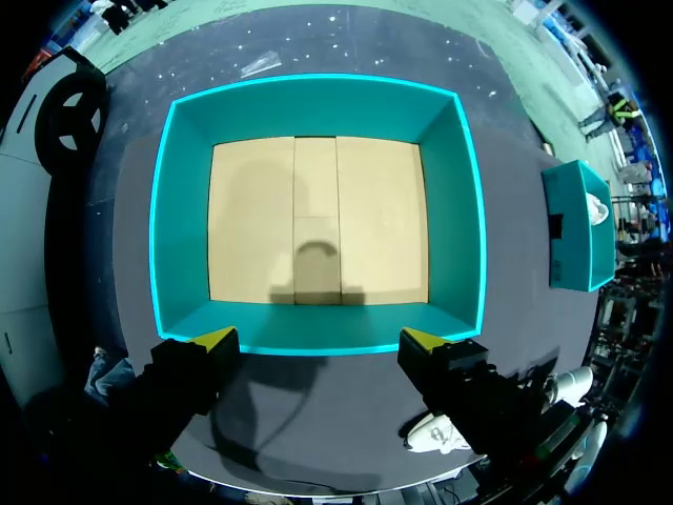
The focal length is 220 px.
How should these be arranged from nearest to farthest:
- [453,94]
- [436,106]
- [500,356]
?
[453,94], [436,106], [500,356]

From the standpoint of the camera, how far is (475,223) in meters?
0.208

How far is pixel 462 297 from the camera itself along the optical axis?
237 mm

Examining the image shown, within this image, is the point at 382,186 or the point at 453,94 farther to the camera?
the point at 382,186

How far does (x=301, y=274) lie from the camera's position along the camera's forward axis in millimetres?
327

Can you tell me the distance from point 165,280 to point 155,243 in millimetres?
46

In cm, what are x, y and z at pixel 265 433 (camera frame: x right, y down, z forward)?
(-13.2, 37.8, 33.3)

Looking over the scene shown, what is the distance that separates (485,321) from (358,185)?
35.6cm

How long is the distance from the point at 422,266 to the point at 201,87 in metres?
0.567

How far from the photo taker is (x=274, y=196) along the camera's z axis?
0.325 meters

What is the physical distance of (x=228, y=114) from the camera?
24.3 centimetres

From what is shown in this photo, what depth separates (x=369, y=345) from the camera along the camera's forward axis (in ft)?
0.655

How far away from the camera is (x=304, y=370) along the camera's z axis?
13.16 inches

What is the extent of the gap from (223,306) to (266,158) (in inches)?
9.38

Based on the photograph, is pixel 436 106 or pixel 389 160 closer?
pixel 436 106

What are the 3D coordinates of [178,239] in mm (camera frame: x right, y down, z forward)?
(-196, -16, 242)

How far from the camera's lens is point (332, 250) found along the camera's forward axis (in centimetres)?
32.9

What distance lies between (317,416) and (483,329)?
0.363m

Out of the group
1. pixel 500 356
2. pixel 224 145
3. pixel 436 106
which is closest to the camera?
pixel 436 106

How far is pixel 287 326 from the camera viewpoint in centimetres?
24.7

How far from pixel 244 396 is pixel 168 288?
256 millimetres

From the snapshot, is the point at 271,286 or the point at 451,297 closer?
the point at 451,297

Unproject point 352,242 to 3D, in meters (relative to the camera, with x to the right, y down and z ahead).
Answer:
(0.035, -0.014, 0.330)
